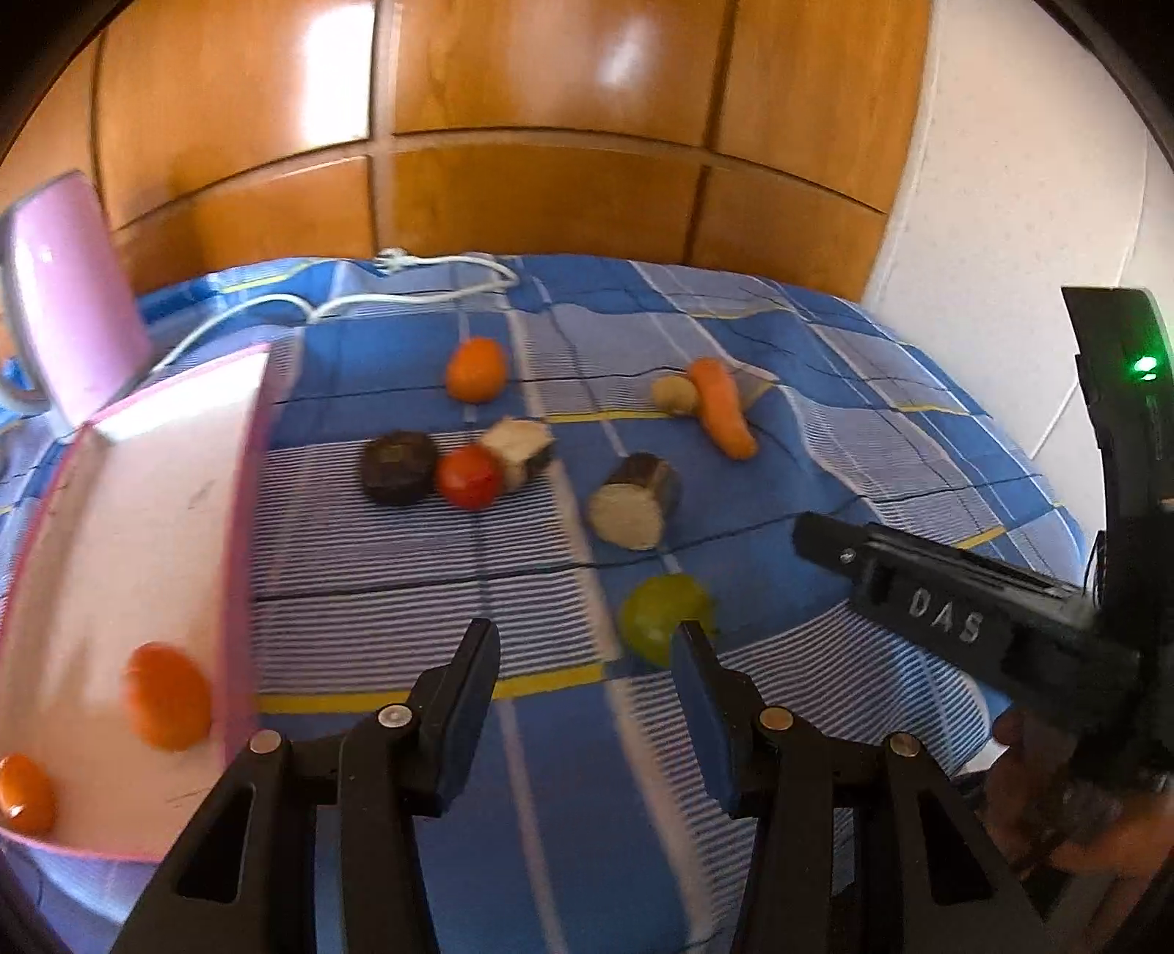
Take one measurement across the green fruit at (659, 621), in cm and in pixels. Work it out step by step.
Real span ~ 3.2 cm
Opposite edges: (626, 643), (705, 592)
Apparent span = sqrt((705 - 626)**2 + (643 - 592)**2) = 94 px
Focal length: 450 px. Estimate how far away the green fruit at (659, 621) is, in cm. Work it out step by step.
Depth = focal length * real span / apparent span = 450 * 3.2 / 94 = 15.3 cm
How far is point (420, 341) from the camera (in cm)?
29.4
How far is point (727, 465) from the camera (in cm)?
24.0
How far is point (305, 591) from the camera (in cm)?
15.6
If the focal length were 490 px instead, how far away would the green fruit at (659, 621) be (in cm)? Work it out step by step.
Depth = focal length * real span / apparent span = 490 * 3.2 / 94 = 16.7 cm
